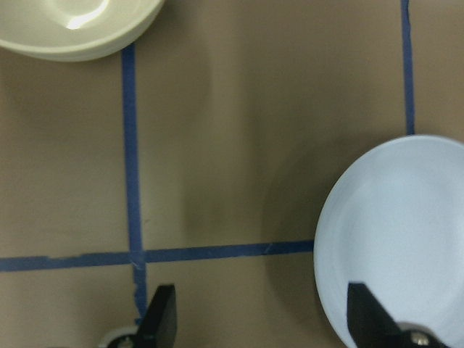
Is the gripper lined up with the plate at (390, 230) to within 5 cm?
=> no
